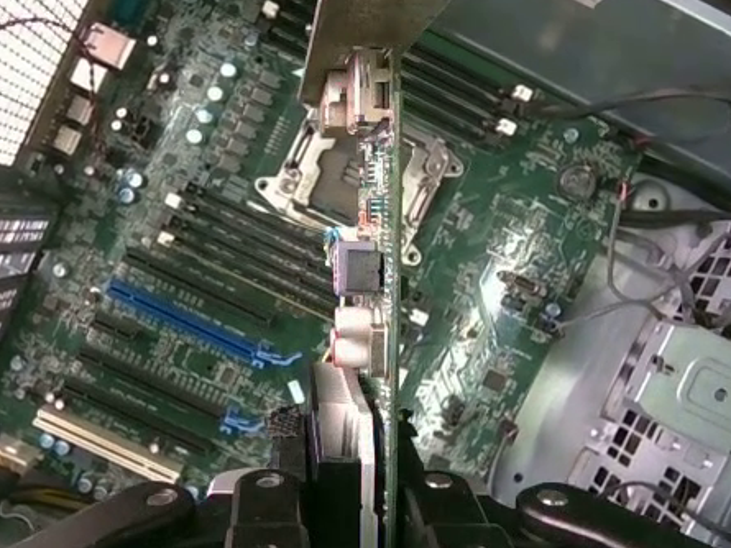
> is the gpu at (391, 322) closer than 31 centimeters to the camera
yep
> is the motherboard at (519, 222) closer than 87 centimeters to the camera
yep
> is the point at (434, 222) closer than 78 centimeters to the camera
yep
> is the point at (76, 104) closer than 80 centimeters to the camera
yep
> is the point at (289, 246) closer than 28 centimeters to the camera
nope
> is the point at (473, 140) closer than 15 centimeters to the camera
nope
